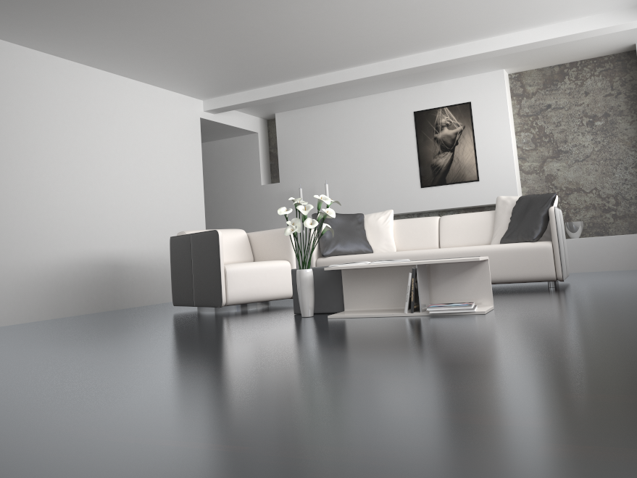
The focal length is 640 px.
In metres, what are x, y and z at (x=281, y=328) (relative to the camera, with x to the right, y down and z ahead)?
(-0.21, 0.50, 3.69)

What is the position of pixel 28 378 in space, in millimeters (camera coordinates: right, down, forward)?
(-1117, 536, 2501)

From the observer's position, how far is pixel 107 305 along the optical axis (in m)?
6.46

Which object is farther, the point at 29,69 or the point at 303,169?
the point at 303,169

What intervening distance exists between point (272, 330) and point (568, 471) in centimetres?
258

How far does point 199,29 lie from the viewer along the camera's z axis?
220 inches

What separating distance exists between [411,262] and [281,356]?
4.73 feet

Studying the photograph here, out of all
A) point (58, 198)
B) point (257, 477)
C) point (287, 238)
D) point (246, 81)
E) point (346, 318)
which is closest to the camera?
point (257, 477)

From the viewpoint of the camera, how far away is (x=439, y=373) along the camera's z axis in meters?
2.03

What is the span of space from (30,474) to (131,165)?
590 cm

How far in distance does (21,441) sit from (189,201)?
20.7ft

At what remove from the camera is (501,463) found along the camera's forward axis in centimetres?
118

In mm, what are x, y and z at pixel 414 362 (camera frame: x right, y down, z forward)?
(333, 423, 2271)

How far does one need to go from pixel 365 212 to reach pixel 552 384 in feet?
22.3

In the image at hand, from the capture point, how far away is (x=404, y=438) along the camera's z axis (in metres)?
1.37

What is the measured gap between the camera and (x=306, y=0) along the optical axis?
5129 mm

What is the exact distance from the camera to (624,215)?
7401 millimetres

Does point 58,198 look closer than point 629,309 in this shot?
No

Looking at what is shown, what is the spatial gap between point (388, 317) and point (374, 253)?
206 cm

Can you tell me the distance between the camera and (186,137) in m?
7.76

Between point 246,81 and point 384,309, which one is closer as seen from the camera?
point 384,309

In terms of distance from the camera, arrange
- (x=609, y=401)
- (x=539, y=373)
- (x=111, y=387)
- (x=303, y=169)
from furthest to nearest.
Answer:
(x=303, y=169) > (x=111, y=387) > (x=539, y=373) > (x=609, y=401)

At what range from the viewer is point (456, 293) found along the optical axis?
401 centimetres
